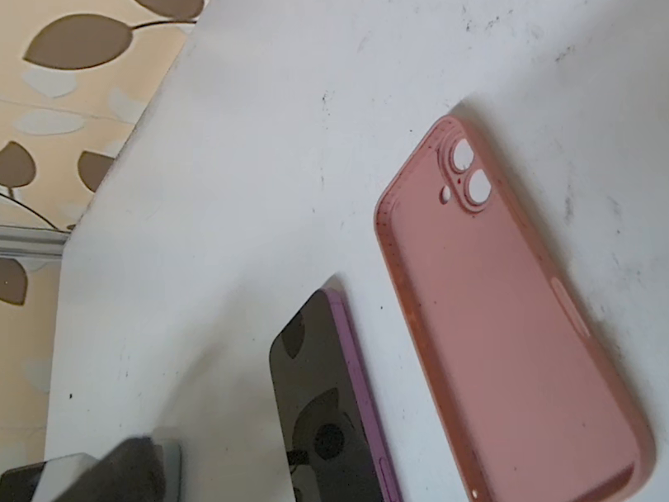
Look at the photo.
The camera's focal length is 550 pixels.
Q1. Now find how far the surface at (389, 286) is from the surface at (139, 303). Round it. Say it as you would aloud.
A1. Thirty-nine centimetres

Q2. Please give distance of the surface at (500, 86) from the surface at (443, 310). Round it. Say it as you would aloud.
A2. Nine centimetres

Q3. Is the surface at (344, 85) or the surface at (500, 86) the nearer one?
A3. The surface at (500, 86)

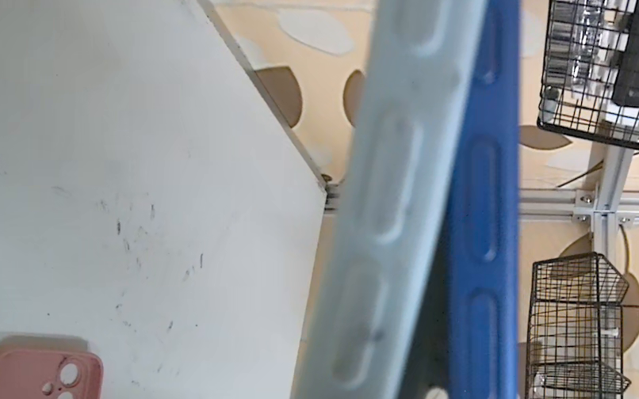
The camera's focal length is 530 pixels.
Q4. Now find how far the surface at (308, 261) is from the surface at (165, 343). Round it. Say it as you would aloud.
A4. Twenty-nine centimetres

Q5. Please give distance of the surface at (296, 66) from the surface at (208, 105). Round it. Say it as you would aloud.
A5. Thirteen centimetres

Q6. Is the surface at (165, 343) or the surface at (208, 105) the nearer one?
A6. The surface at (165, 343)

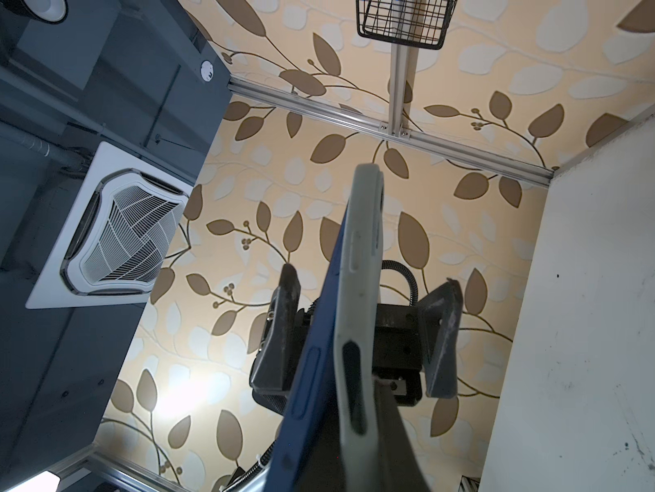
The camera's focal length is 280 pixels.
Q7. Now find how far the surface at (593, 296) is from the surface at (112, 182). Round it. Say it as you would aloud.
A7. Two hundred twenty-three centimetres

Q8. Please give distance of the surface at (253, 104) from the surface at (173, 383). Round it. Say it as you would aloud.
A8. Seventy-eight centimetres

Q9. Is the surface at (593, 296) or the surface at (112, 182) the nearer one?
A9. The surface at (593, 296)

